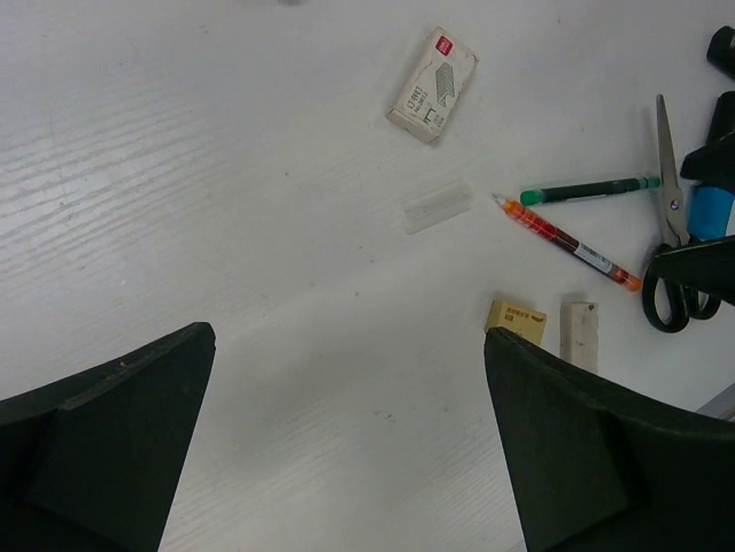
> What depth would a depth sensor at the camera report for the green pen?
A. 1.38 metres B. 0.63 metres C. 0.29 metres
C
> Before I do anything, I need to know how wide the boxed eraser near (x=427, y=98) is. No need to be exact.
0.03 metres
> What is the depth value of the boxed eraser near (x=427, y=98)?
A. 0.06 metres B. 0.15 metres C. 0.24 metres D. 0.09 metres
C
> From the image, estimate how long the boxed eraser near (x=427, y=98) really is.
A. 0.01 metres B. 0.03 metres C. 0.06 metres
C
